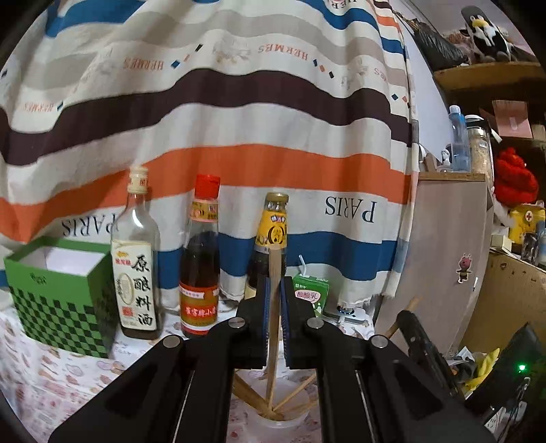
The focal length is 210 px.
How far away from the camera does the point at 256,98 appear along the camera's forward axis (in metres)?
0.272

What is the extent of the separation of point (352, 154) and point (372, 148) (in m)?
0.042

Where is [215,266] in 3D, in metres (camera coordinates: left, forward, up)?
(0.082, 0.292, -0.057)

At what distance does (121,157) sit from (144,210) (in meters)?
0.111

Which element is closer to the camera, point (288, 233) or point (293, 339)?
point (293, 339)

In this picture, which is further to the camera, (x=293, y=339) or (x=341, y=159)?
(x=341, y=159)

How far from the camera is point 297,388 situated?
0.258m

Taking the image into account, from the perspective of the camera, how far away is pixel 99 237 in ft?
0.891

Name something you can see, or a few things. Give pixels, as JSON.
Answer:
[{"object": "chopstick", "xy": [274, 300]}, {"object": "cup", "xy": [281, 425]}]

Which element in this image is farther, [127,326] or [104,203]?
[104,203]

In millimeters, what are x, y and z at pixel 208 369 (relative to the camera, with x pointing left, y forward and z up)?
(19, 51, -43)

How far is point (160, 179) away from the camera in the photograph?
26.1cm

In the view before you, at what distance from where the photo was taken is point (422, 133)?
1.122 ft

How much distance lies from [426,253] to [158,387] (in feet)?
1.431

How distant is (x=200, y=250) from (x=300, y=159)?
0.210 meters

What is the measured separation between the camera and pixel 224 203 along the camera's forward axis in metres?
0.319

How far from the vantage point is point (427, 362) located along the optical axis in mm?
97

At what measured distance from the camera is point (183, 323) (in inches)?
11.35
